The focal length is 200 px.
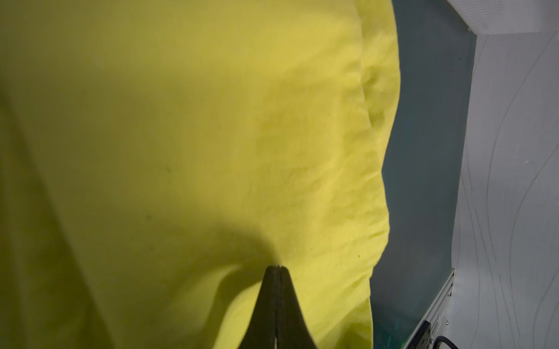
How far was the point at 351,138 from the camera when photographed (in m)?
0.110

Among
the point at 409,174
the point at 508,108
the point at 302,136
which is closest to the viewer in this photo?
the point at 302,136

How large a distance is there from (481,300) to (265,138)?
29.66 inches

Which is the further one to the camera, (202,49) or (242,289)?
(242,289)

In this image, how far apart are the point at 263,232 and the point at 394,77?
0.417ft

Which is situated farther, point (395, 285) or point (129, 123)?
point (395, 285)

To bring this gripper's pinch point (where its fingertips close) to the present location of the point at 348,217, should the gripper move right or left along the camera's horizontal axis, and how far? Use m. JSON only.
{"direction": "right", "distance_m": 0.044}

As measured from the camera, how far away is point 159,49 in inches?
2.42

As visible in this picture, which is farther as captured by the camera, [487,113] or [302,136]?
[487,113]

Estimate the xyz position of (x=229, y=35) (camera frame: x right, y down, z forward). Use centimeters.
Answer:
(-1.7, -4.4, 6.9)

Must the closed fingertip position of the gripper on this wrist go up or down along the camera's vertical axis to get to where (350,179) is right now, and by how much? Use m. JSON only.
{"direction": "up", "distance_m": 0.045}

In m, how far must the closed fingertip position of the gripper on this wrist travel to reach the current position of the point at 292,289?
0.019

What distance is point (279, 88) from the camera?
0.083 m

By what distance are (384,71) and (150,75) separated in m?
0.132

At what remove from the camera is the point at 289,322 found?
0.063 m

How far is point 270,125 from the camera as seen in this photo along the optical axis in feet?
0.275

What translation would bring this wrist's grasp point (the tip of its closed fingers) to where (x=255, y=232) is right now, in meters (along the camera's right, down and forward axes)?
(-0.011, -0.021, 0.003)

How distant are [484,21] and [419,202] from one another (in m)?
0.269

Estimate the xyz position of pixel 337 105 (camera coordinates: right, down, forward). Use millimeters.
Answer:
(31, -31, 99)

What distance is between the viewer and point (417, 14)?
0.211 m

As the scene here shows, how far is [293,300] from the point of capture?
7.2cm

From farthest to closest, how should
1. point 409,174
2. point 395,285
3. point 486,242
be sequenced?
point 486,242 > point 395,285 > point 409,174

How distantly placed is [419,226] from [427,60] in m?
0.227

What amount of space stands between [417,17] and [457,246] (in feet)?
1.832

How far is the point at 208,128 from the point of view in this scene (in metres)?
0.073

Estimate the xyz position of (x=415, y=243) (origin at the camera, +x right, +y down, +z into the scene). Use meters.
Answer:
(0.218, 0.108, 0.309)

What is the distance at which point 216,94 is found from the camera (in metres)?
0.071
